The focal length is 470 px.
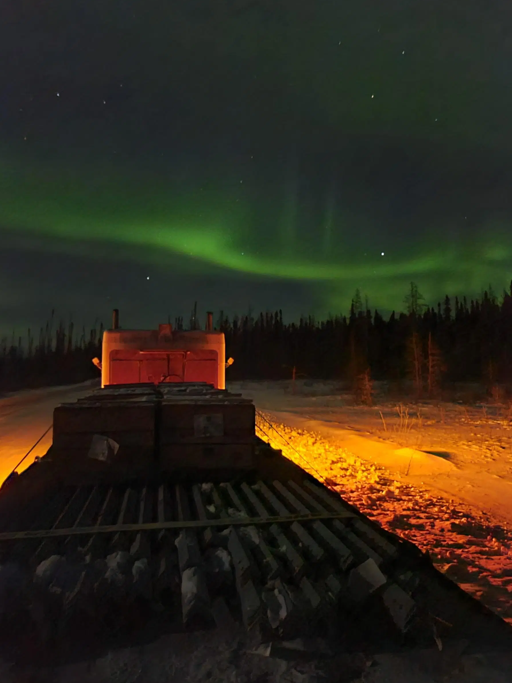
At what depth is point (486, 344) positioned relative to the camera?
61.3 metres

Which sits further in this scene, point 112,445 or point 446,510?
point 446,510

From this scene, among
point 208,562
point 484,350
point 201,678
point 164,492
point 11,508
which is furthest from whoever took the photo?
point 484,350

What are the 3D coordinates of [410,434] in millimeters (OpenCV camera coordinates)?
(4991, 3031, 15006)

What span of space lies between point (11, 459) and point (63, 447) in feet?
28.9

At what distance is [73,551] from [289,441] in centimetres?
1152

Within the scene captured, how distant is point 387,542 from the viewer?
95.2 inches

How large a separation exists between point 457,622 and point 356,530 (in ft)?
2.64

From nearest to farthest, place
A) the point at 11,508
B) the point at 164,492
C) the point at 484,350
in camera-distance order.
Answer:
the point at 11,508 < the point at 164,492 < the point at 484,350

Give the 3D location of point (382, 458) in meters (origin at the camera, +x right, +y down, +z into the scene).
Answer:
(2.98, 2.77, 10.95)

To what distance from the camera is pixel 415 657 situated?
174 centimetres

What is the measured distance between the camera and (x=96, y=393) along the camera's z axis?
5.48 metres

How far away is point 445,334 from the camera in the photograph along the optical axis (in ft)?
234

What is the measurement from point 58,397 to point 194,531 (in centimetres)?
3497

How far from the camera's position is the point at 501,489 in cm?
823

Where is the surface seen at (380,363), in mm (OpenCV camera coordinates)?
(18828, 3435, 70275)

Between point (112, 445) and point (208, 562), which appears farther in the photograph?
point (112, 445)

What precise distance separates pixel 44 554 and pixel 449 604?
1.91m

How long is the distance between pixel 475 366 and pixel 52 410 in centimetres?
5417

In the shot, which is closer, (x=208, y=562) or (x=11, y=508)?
(x=208, y=562)

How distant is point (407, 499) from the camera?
24.5 feet

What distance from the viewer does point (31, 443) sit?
13.3 meters

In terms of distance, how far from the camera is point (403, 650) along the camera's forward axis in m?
1.78
